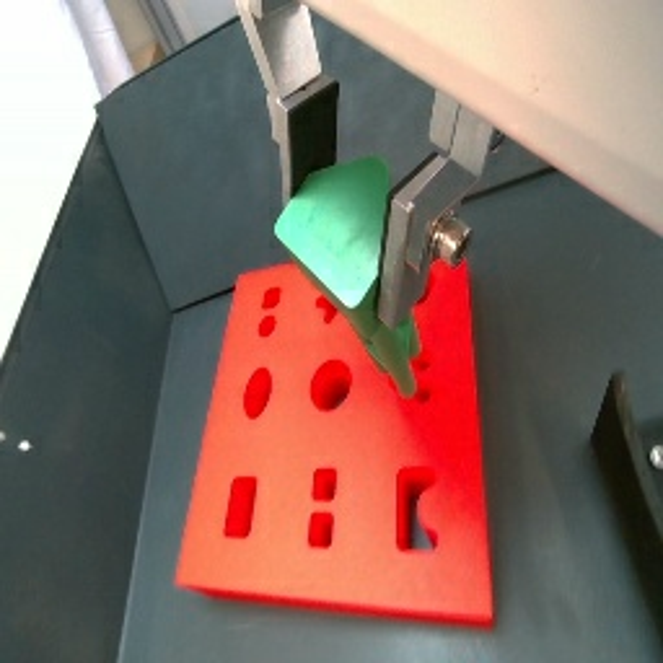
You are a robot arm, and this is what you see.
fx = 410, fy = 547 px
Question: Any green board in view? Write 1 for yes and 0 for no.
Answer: 0

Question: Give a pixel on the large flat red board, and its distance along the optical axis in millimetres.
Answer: (337, 493), 296 mm

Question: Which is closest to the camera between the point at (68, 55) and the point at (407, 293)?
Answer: point at (407, 293)

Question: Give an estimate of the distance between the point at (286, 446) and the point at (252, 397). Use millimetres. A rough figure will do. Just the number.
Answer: 64

